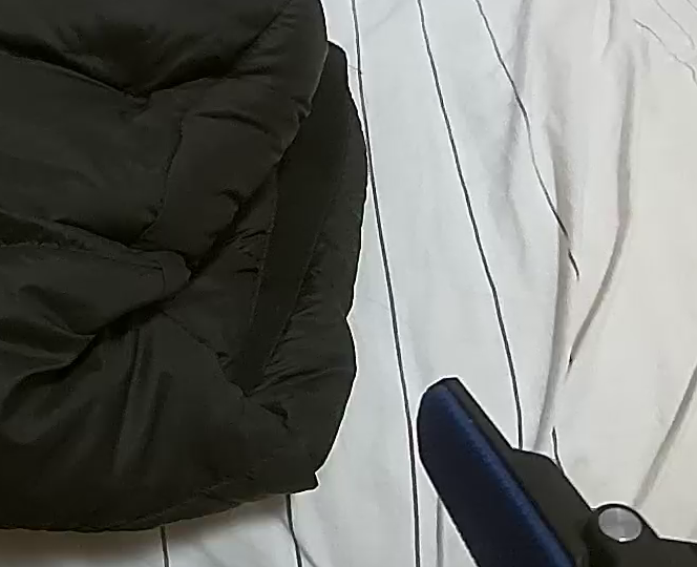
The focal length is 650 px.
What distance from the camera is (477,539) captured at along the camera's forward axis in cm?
9.8

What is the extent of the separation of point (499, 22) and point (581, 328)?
0.927 ft

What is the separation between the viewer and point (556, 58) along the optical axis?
45.3 cm

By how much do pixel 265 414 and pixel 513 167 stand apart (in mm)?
246

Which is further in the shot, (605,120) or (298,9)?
(605,120)

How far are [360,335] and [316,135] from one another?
0.099 m

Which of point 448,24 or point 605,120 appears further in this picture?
point 448,24

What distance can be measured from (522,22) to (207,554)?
44.4 centimetres

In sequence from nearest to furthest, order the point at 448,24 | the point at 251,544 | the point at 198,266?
the point at 198,266 < the point at 251,544 < the point at 448,24

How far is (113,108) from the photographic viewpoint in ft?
0.683

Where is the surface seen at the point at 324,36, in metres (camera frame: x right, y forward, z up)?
(-0.007, 0.279, 0.110)

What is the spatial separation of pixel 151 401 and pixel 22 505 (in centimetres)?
4.9

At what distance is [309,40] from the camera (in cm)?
26.8

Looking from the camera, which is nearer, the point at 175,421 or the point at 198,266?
the point at 175,421

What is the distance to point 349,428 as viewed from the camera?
0.285 metres

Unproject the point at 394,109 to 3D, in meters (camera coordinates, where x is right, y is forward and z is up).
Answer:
(0.033, 0.420, 0.112)

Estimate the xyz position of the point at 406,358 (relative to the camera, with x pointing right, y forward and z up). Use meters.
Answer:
(0.029, 0.311, -0.036)

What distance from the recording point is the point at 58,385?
0.520ft

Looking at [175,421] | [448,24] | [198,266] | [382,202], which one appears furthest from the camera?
[448,24]

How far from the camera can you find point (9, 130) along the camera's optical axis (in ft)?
0.577

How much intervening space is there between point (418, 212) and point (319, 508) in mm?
176

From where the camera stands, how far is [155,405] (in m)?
0.182

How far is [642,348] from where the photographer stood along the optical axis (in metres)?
0.319
